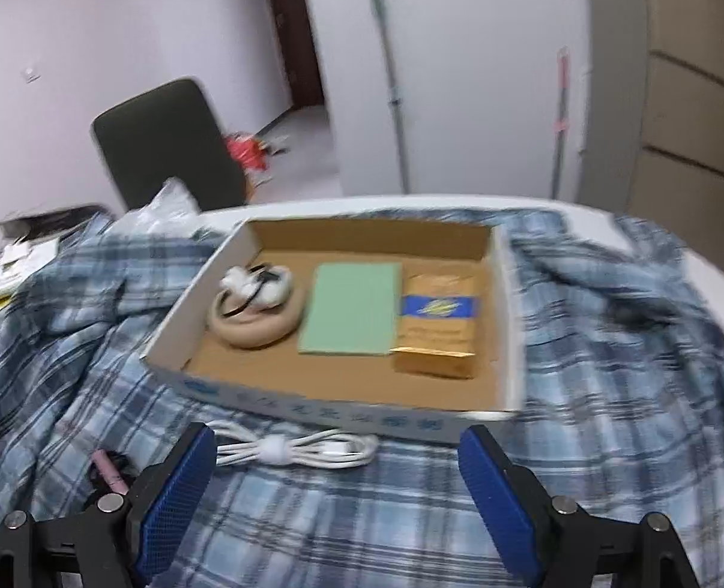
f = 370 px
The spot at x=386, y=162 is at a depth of 136 centimeters.
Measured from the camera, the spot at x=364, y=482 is 19 centimeters away.
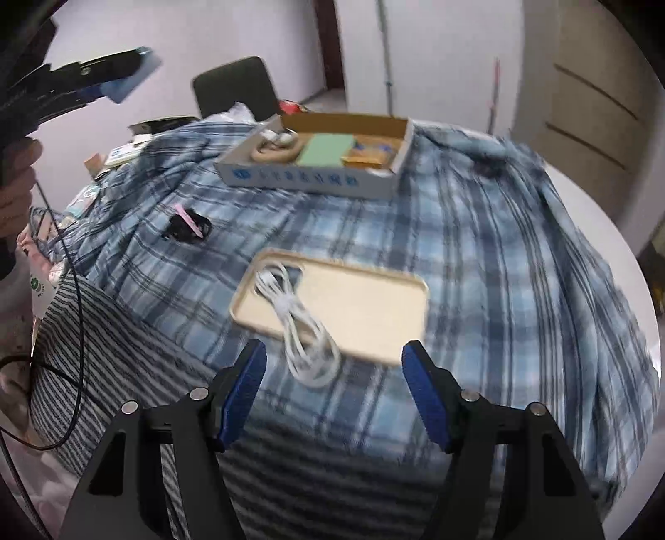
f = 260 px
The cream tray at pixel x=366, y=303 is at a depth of 19 centimeters.
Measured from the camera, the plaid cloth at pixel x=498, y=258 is 20 centimeters away.
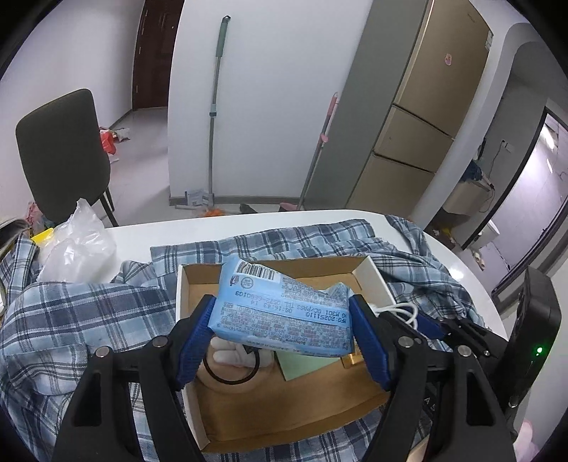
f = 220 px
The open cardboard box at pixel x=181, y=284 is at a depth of 19 centimeters.
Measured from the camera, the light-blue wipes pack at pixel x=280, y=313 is 10 centimeters away.
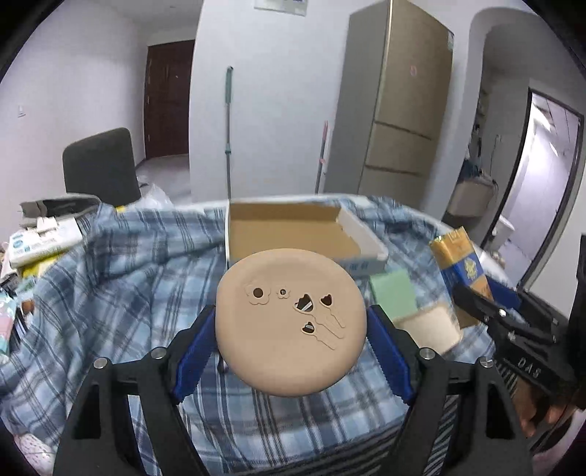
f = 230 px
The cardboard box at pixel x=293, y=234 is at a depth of 41 centimeters.
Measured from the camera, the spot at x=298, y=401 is 18 centimeters away.
